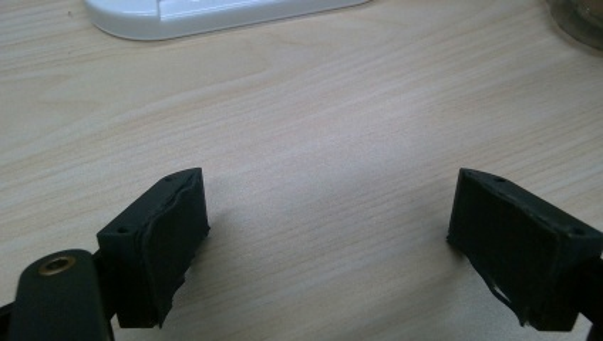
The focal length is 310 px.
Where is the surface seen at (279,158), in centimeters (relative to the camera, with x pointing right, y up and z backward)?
(-0.8, 0.4, -11.7)

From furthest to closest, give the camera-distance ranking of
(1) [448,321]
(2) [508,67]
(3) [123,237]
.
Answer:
(2) [508,67] → (1) [448,321] → (3) [123,237]

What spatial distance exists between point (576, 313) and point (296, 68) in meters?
0.121

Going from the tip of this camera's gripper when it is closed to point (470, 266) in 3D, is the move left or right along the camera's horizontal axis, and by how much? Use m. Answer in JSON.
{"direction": "right", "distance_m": 0.044}

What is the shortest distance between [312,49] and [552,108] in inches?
4.20

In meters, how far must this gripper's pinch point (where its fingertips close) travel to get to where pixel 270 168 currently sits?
0.023

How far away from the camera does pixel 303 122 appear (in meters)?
0.125

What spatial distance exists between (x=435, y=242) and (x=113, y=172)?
4.66 inches

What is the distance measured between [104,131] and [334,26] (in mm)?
115

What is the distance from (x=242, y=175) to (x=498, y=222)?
8.1cm

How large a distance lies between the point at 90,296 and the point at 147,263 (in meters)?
0.013

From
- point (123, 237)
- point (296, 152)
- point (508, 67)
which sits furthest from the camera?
point (508, 67)

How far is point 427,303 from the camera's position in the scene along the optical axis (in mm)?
94

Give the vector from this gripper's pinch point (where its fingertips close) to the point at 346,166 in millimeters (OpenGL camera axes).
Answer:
(7, 8, -3)

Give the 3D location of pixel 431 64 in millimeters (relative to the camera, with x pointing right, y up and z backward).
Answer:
(60, 48, -140)

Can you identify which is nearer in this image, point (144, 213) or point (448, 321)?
point (144, 213)

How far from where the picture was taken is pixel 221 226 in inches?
4.14

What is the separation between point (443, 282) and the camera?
0.097 meters

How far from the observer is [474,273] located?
98mm

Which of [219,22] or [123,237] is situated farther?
[219,22]

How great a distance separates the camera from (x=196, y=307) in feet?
0.306

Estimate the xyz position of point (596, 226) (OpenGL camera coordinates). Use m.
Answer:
(0.102, -0.020, -0.105)

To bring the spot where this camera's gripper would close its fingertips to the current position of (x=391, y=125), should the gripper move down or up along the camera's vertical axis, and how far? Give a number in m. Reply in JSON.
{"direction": "up", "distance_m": 0.025}

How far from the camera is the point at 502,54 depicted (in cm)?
14.4

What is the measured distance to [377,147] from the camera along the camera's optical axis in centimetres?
12.0

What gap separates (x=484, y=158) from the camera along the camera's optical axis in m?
0.118
